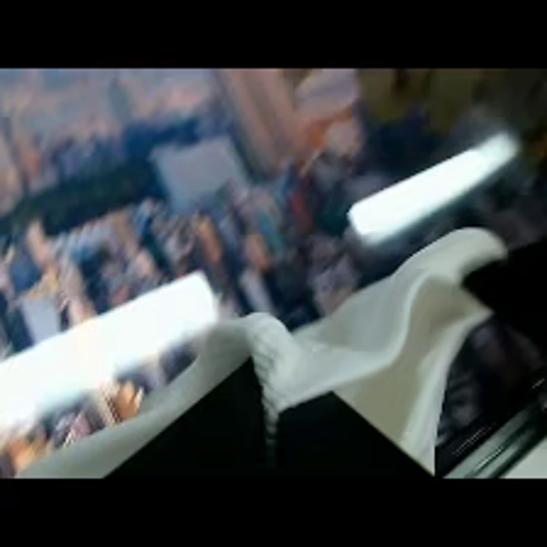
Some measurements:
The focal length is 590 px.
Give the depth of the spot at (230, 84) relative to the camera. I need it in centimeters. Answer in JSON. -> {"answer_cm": 83.8}
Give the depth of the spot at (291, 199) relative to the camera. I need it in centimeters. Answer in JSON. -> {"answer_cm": 76.1}
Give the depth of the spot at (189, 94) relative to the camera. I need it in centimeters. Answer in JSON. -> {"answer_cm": 80.8}
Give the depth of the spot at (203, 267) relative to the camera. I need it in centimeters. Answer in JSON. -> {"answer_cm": 68.7}
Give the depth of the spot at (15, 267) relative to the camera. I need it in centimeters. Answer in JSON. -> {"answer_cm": 62.0}
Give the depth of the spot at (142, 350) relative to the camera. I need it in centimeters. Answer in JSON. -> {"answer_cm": 62.5}
